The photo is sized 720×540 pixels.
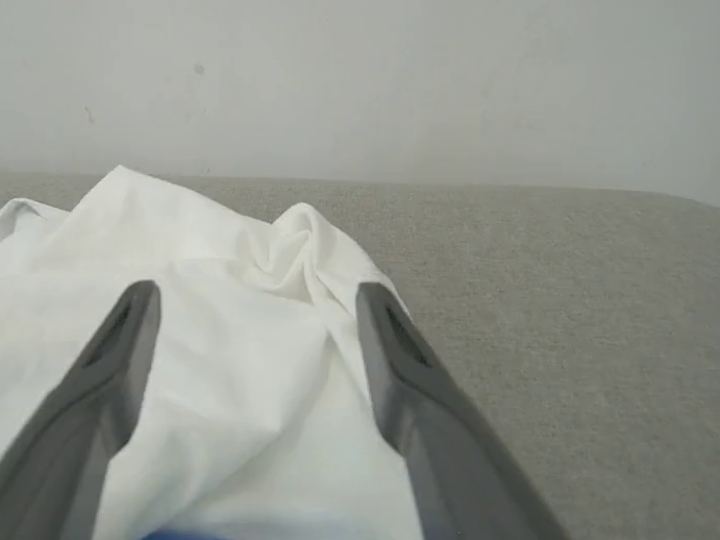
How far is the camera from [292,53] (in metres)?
0.458

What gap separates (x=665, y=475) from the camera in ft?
0.773

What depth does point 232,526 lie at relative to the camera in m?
0.188

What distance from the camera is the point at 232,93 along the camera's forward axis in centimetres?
48.0

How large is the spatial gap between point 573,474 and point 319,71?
0.381 metres

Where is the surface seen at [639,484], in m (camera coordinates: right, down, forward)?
(0.109, 0.085, 0.231)

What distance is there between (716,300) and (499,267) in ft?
0.416

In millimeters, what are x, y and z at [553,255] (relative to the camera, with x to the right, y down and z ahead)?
(119, -9, 350)

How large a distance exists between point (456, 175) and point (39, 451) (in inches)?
20.85

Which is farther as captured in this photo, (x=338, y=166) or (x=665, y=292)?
(x=338, y=166)

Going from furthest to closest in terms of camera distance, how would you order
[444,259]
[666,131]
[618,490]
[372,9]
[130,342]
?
[666,131] > [372,9] > [444,259] > [618,490] > [130,342]

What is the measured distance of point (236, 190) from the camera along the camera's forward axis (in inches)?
15.15

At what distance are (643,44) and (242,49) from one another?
351 millimetres

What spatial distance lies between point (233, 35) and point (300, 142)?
0.125 meters

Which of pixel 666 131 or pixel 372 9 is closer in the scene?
pixel 372 9

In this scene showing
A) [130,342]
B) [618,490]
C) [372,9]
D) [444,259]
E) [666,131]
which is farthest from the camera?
[666,131]

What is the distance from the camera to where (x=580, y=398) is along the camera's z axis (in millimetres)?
259

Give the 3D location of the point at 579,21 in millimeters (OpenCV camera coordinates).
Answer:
(185, -212, 458)

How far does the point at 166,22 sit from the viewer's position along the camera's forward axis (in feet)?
1.407

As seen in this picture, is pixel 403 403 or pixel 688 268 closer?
pixel 403 403

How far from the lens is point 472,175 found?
1.840 ft

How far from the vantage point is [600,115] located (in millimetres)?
522

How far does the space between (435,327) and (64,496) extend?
23.0 centimetres
